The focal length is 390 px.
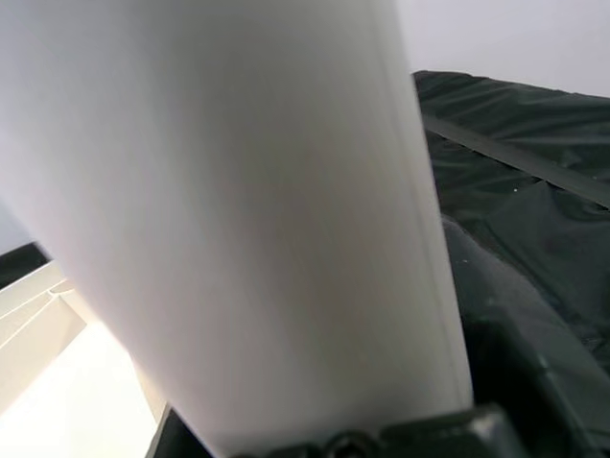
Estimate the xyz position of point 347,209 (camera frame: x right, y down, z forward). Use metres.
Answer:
(0.006, -0.003, 0.053)

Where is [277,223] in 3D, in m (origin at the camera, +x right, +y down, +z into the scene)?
(-0.004, -0.001, 0.051)

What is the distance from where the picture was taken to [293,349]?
0.190 feet

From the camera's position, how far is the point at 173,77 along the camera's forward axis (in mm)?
47

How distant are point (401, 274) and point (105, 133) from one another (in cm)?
4.5

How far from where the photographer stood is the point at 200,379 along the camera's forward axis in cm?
6.3

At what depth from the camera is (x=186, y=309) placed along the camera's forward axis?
56mm

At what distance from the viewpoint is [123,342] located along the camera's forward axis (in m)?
0.07

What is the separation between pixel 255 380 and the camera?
0.06 meters

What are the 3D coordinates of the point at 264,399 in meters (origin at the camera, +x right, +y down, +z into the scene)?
(-0.007, 0.028, 0.063)

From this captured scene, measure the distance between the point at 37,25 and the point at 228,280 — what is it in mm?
37

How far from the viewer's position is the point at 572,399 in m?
0.06

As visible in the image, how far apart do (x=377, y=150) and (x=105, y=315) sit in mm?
50

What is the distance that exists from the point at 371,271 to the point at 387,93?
0.03m

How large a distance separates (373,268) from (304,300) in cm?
1.1

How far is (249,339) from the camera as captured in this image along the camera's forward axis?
0.188 feet

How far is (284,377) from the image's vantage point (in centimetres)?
6.1

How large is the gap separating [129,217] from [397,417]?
53mm
